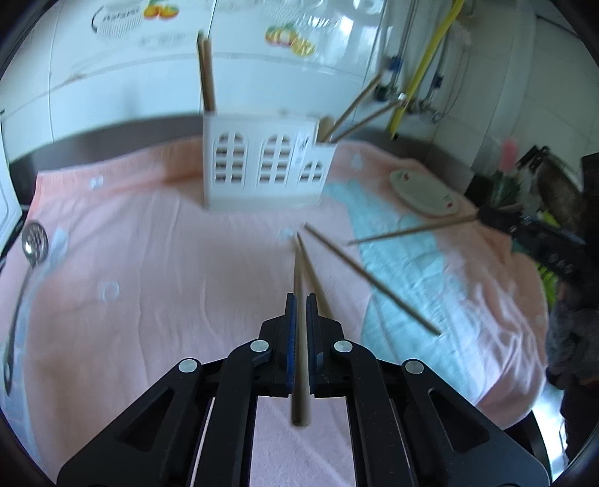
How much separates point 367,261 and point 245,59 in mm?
391

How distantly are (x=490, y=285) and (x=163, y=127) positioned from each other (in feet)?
2.045

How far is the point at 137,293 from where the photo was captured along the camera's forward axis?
193mm

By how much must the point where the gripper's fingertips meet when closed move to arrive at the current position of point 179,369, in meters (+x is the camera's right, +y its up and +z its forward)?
(-0.040, -0.007, -0.071)

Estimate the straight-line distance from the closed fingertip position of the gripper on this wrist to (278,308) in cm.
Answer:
10.2

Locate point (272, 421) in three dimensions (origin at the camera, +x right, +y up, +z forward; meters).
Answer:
(-0.023, -0.142, 0.141)

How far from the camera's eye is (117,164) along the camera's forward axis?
29.3 centimetres

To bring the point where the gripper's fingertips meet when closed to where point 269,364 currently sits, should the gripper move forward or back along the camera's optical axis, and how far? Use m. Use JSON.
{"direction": "back", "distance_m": 0.059}

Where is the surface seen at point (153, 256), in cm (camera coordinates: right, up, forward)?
(-17.6, -1.7, 23.1)

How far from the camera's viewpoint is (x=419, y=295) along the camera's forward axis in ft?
0.894

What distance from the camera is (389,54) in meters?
0.362

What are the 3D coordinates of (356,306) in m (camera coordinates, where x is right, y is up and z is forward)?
(0.061, -0.072, 0.244)

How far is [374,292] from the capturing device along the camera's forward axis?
264 millimetres

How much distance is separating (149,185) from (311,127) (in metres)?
0.281

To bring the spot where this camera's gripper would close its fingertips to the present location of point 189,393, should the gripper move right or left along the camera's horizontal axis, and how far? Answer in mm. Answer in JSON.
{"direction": "left", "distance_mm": 32}

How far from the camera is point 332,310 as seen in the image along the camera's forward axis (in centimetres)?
23.5

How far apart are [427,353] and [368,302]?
95mm

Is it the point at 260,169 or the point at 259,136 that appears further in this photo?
the point at 260,169

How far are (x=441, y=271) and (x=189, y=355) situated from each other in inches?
14.15

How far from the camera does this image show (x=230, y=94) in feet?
1.110

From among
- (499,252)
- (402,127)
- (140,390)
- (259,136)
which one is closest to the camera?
(140,390)

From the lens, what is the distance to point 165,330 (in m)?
0.176

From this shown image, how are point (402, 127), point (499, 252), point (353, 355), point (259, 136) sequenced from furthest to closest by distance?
point (402, 127), point (499, 252), point (259, 136), point (353, 355)

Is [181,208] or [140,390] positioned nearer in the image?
[140,390]

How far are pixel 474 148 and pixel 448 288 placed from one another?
45.3 cm

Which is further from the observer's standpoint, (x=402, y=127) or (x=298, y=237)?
(x=402, y=127)

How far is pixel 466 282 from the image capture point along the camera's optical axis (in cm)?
30.8
